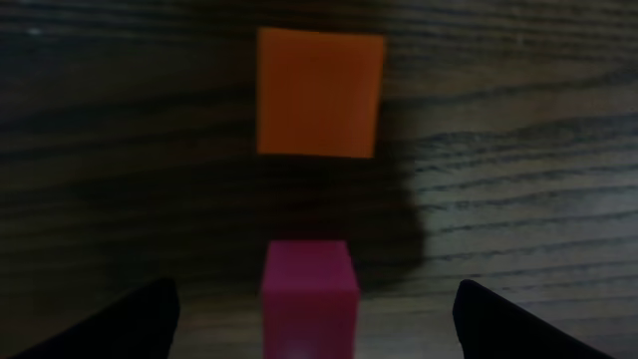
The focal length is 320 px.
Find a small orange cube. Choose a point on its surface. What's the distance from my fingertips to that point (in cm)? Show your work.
Where the fingertips would meet: at (312, 299), depth ~ 9.6 cm
Small orange cube: at (320, 66), depth ~ 6.5 cm
Ahead = object depth - fingertip depth = 6.5 - 9.6 = -3.1 cm
Right of the fingertips ~ 0.1 cm
Down from the fingertips ~ -5.9 cm
Straight-line distance = sqrt(ahead**2 + right**2 + down**2) = sqrt((-3.1)**2 + 0.1**2 + (-5.9)**2) = 6.7 cm
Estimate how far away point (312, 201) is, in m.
0.103
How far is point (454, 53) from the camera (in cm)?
9.2
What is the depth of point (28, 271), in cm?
10.6
